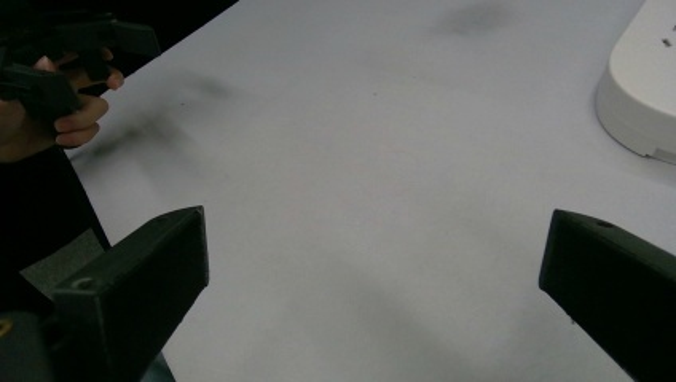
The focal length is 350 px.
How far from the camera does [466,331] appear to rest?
0.499 feet

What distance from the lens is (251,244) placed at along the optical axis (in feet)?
0.74

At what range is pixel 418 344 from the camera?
15.6 cm

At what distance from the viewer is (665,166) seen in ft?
0.54

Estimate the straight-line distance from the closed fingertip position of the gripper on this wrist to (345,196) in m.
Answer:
0.11

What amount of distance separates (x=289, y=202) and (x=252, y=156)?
69 mm

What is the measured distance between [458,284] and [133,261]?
143mm

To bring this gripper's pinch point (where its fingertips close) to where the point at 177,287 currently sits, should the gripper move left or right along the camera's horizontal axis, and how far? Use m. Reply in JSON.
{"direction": "left", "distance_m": 0.044}

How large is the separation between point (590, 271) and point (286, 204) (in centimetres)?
18.5

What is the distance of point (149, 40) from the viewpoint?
30.2 cm

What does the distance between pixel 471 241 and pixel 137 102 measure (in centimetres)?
43.6

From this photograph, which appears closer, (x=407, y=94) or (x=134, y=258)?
(x=134, y=258)

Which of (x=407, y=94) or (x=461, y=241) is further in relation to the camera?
(x=407, y=94)

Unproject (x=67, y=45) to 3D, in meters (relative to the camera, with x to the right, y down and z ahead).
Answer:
(-0.229, -0.125, 0.292)

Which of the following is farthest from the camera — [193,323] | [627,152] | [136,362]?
[193,323]

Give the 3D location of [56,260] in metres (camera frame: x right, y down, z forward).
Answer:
(-1.042, 0.254, 1.277)

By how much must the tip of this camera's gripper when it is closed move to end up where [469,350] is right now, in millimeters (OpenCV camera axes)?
(48, 60, 35)

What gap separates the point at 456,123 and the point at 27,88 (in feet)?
0.94

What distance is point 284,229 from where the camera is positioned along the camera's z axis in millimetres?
224

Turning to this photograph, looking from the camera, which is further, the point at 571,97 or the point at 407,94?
the point at 407,94

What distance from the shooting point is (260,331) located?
18.6 centimetres

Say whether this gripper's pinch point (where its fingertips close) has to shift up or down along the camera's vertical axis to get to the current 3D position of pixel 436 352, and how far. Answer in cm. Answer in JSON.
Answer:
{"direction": "down", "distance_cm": 6.2}

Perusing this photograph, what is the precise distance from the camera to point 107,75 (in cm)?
32.4

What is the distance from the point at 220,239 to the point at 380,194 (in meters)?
0.11

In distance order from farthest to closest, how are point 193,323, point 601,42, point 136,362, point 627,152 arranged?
1. point 601,42
2. point 193,323
3. point 627,152
4. point 136,362

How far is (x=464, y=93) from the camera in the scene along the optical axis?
0.798 ft

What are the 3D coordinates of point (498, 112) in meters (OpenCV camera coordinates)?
(0.104, -0.052, 0.222)
